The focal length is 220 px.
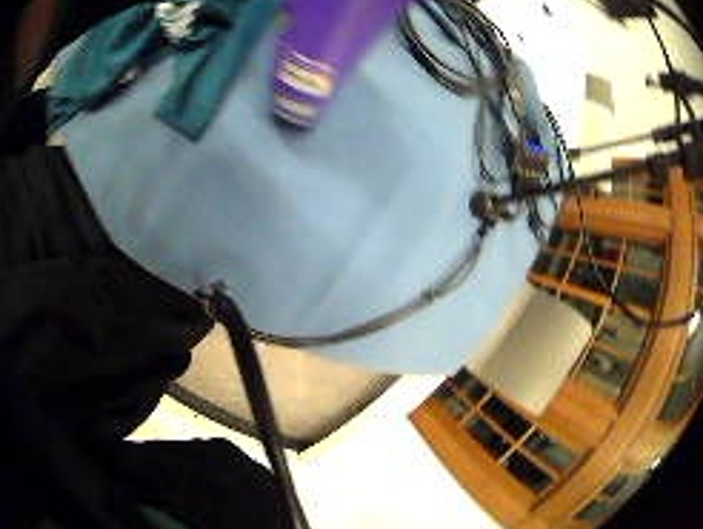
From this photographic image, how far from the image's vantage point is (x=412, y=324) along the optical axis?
0.26 meters

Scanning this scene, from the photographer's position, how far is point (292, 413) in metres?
1.14

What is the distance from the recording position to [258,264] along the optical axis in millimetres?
178

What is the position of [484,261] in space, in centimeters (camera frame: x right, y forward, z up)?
(18.7, 28.4, -0.2)

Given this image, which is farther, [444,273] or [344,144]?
[444,273]

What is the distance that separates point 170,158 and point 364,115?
0.17 metres

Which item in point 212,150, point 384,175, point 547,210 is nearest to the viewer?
point 212,150

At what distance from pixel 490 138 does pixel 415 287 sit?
0.21 meters

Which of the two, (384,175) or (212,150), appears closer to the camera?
(212,150)

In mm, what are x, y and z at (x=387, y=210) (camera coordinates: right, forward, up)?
(34, 204, 51)

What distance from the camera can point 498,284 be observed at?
31.7 centimetres

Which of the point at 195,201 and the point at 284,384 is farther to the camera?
the point at 284,384

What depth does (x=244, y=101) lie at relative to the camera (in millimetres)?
131

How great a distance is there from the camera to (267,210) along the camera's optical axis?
0.545 feet

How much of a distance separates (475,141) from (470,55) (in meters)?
0.11

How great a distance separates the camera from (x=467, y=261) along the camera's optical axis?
10.22 inches

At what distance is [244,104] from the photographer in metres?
0.13

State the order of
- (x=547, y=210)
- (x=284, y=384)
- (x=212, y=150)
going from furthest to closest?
(x=284, y=384) > (x=547, y=210) > (x=212, y=150)

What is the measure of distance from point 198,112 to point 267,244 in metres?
0.12

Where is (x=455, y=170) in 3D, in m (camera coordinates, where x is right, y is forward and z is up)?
(0.120, 0.220, 0.103)

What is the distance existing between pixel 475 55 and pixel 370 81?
168 millimetres

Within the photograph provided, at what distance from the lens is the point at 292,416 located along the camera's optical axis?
3.737 feet

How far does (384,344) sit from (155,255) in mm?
248
